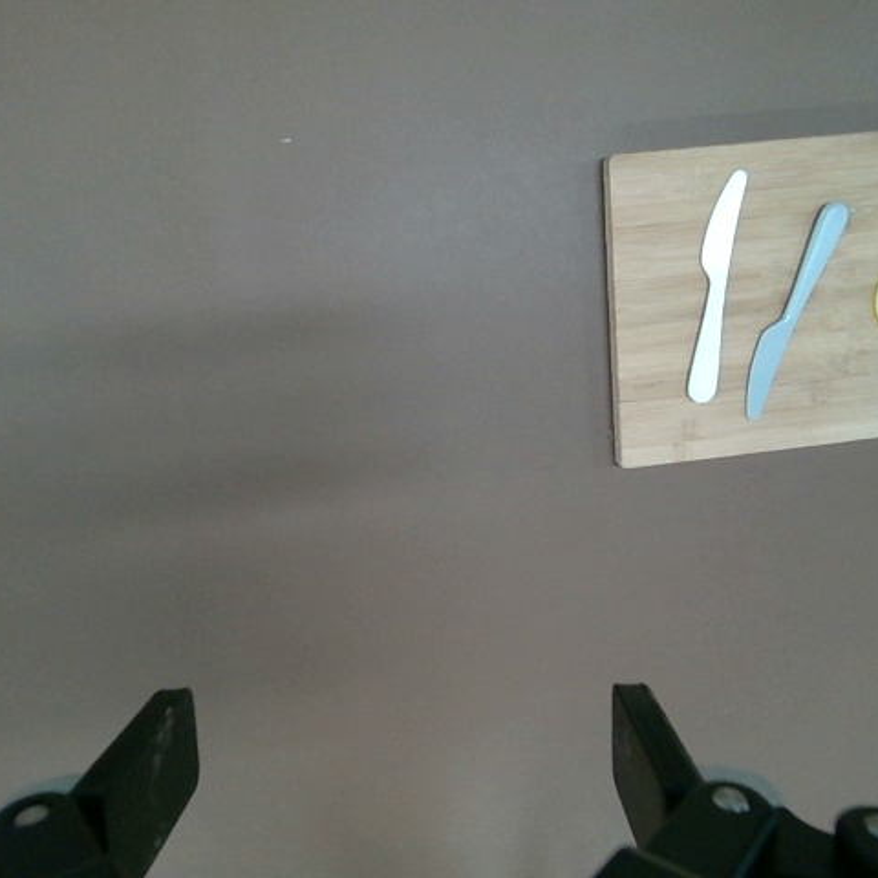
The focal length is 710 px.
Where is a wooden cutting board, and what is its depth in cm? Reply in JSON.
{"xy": [813, 394], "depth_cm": 56.6}
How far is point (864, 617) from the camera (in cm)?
63.8
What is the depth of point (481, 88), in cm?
50.3
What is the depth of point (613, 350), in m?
0.549
